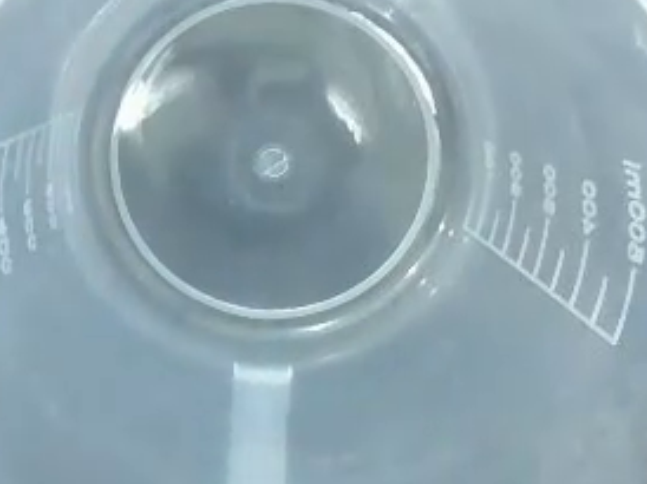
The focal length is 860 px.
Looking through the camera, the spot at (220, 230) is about 192 millimeters away.
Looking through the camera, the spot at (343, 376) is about 176 millimeters away.
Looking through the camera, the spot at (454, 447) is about 134 millimeters away.
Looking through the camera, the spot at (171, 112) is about 187 millimeters away.
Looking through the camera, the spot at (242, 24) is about 184 millimeters away.
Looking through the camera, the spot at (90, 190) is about 182 millimeters away.
